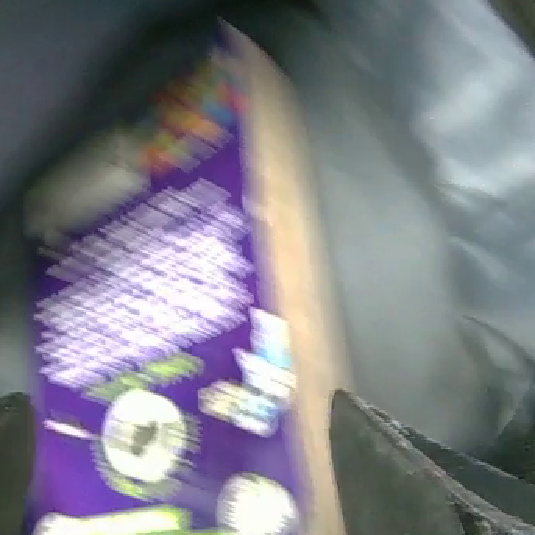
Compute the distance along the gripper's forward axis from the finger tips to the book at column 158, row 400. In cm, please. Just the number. 3.5
